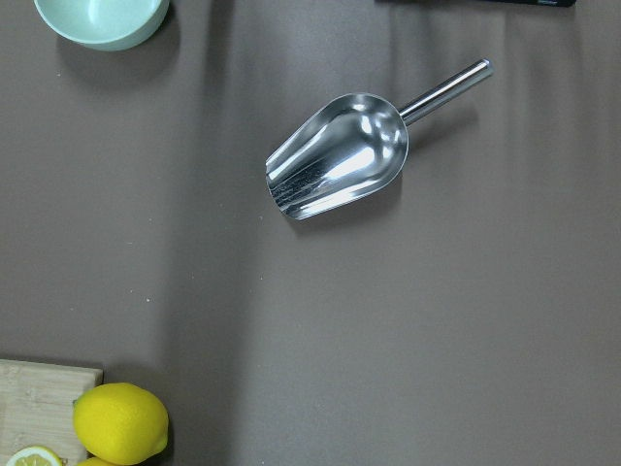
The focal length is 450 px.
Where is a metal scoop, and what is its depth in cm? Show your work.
Pixel: (347, 150)
Endpoints: (363, 94), (401, 169)
Size in pixels = √((401 - 363)² + (169 - 94)²) = 84 px
Physical size ≈ 8.1 cm
Depth = focal length × physical size / size in pixels = 450 × 8.1 / 84 = 43.4 cm
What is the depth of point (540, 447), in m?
0.436
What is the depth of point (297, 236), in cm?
46.1
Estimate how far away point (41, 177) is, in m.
0.475
